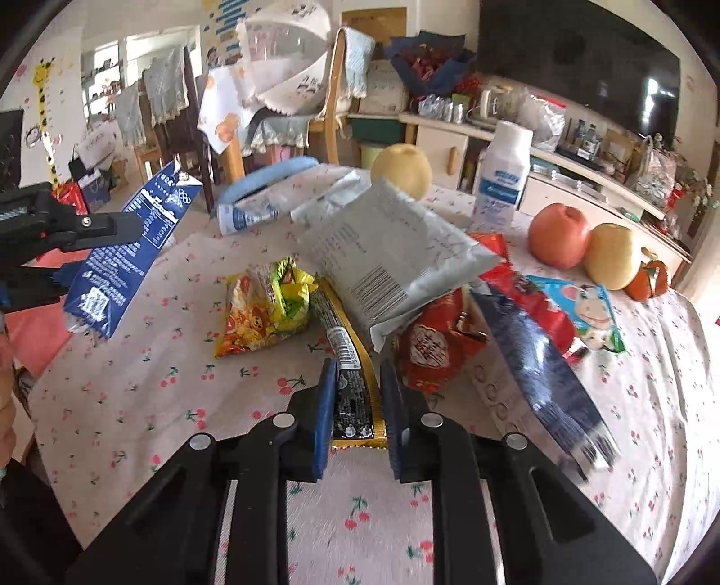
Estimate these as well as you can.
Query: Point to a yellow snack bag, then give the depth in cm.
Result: x=266, y=306, 17.7 centimetres
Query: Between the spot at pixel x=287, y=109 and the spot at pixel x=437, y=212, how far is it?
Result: Estimated: 118.6 centimetres.
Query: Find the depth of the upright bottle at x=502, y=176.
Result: I'd say 24.1 centimetres.
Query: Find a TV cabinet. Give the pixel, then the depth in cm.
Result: x=563, y=176, 95.7 centimetres
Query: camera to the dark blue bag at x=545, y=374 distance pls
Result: I'd say 11.1 centimetres.
